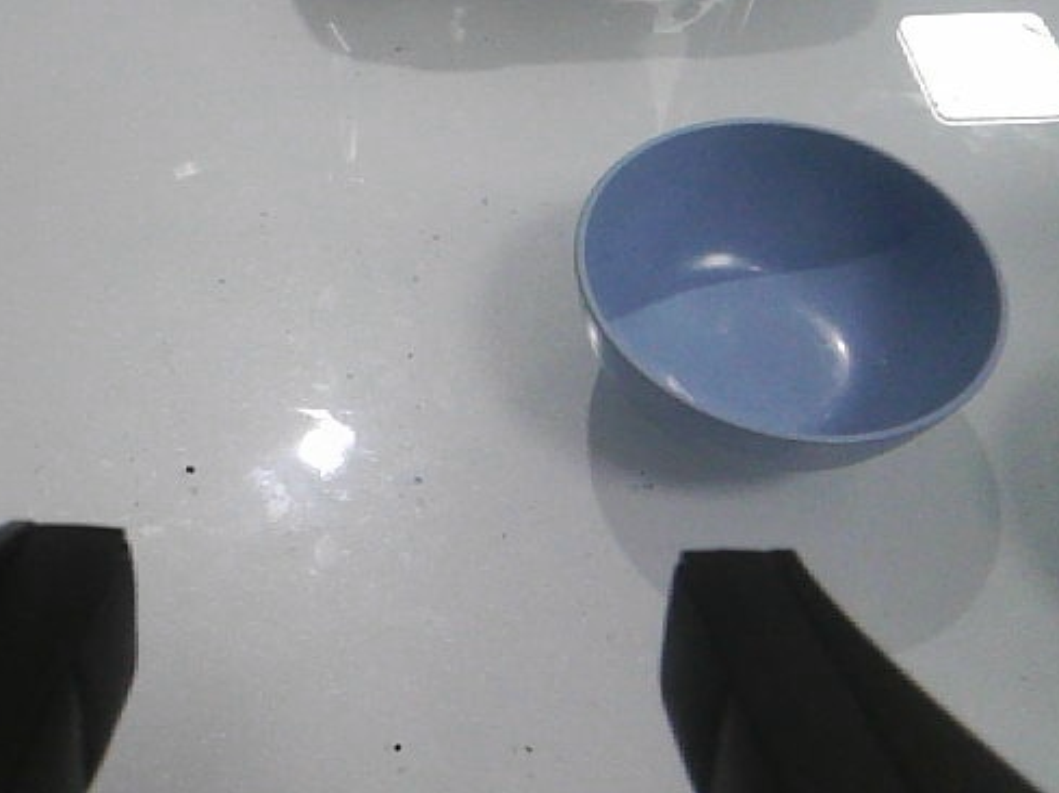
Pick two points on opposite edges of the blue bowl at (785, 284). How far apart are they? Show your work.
Real size ≈ 13.1 cm
Edges: (576, 233), (1002, 331)
Size in pixels = √((1002 − 576)² + (331 − 233)²) = 437 px
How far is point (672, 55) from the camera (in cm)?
48.1
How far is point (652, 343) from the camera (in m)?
0.388
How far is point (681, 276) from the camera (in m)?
0.401
